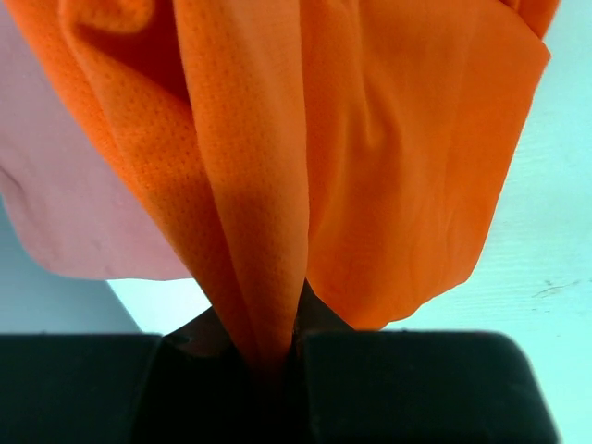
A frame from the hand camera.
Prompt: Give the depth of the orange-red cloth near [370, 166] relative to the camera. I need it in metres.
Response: 0.170

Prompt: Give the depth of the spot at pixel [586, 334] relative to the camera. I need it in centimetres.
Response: 26.4

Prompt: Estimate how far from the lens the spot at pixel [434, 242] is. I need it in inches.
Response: 7.9

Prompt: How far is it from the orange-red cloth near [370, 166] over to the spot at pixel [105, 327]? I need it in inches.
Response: 16.0

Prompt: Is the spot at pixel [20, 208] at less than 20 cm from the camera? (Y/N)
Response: N.

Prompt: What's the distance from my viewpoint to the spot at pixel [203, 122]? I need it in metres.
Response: 0.064

